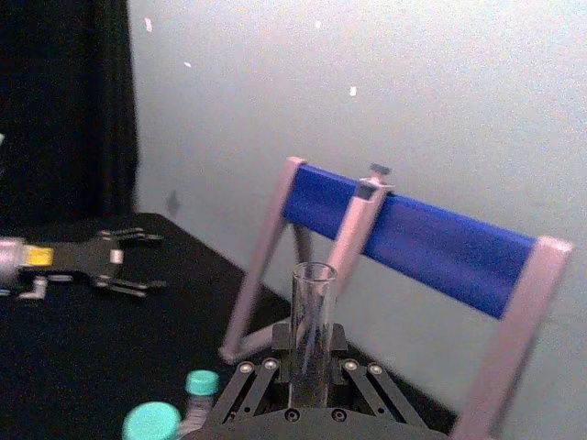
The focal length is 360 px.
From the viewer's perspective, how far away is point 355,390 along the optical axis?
0.418 ft

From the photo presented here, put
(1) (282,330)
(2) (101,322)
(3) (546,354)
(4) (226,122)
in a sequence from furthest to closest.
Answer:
1. (4) (226,122)
2. (2) (101,322)
3. (3) (546,354)
4. (1) (282,330)

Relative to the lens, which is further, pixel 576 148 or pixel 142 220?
pixel 142 220

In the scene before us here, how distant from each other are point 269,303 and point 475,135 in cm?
41.5

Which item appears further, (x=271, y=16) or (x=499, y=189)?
(x=271, y=16)

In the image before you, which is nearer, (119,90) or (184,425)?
(184,425)

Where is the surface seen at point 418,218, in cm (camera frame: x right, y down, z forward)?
(11.8, -0.2, 33.4)

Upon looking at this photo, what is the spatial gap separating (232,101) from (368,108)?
30.6cm

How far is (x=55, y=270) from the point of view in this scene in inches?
15.44

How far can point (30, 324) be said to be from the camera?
0.50 m

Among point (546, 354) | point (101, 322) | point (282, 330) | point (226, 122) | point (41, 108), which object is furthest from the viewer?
point (41, 108)

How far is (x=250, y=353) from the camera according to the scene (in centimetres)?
50.1

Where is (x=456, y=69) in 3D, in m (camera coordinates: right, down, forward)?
(0.183, -0.168, 0.397)

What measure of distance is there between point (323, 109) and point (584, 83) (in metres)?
0.31

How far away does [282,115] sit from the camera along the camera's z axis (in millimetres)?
597

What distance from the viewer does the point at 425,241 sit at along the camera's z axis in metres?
0.33

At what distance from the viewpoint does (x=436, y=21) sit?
40.4 cm

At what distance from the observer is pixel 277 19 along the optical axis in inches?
22.57

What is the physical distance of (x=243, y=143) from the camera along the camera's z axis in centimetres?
68.2

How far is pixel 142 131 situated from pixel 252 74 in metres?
0.48

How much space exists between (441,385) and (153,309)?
43.5 cm

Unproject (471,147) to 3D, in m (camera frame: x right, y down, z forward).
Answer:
(0.201, -0.081, 0.399)

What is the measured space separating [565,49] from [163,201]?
0.87 metres
